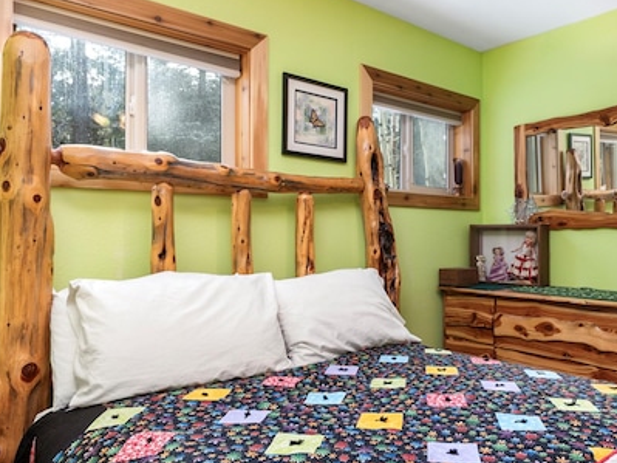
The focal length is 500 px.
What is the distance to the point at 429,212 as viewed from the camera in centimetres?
306

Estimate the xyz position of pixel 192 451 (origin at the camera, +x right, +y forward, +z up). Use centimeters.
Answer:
(-25, 112, -48)

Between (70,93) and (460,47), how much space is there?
2.35 meters

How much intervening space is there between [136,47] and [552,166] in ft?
7.75

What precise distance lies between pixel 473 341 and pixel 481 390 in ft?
4.60

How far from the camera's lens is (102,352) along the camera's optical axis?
62.3 inches

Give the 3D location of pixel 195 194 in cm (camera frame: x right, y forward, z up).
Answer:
(-47, 221, 16)

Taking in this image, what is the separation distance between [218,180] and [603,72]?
2.26 metres

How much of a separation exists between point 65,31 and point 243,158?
32.4 inches

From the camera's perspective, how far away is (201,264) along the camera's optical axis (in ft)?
7.29

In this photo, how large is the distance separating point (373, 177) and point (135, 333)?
1481 mm

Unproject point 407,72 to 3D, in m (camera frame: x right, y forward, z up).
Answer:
(0.61, 2.96, 0.97)

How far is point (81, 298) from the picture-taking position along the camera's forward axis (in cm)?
169

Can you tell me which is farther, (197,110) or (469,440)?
(197,110)

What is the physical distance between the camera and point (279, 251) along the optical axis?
2.43 m

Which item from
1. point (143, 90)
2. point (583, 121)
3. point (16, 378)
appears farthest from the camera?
point (583, 121)

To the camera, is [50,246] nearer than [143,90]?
Yes

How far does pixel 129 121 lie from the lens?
221 centimetres

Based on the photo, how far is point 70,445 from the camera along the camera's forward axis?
1.32m

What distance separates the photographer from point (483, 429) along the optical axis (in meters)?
1.14

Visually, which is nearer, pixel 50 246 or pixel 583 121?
pixel 50 246

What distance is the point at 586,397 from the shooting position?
134 centimetres

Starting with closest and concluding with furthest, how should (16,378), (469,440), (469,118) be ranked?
(469,440)
(16,378)
(469,118)
